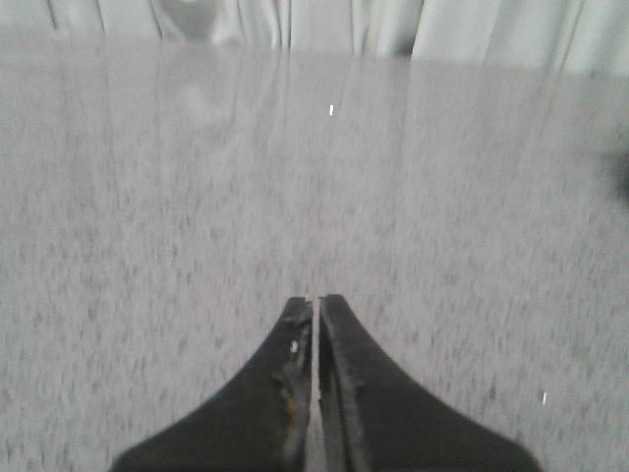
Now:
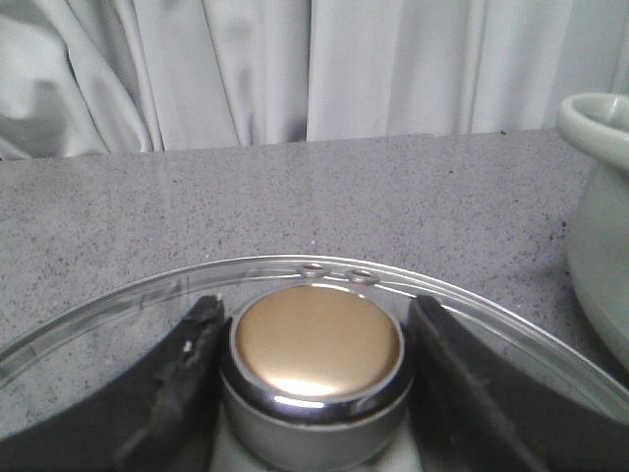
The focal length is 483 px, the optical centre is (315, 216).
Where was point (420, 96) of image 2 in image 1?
[522, 28]
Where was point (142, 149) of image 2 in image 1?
[273, 41]
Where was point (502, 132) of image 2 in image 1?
[592, 75]
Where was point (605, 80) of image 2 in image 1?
out of view
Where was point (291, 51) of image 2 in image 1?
out of view
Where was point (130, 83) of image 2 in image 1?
out of view
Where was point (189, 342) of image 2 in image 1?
on the gripper
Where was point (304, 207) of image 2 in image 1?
[406, 95]
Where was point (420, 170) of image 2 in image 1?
[510, 87]
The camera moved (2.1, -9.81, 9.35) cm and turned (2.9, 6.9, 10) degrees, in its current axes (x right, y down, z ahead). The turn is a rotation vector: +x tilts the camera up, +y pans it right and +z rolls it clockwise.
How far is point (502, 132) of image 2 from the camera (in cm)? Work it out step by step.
Same point in image 1: (592, 75)
Lens distortion: small
With the camera's turn undone = (592, 75) rotated by (-2.9, -6.9, -10) degrees = (492, 70)
Parallax in y = 70 - 132 = -62 px
Pixels from centre = 70 - 216 = -146 px
Depth = (focal length · move down - pixels from centre · move ahead) / parallax = (483 · (-9.81) - (-146) · 9.35) / (-62) = (-4738.23 - (-1365.1)) / (-62) = -3373.13 / (-62) = 54.4 cm
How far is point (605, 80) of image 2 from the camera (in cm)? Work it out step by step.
Same point in image 1: out of view, so can't triangulate
Depth ≈ 52.5 cm
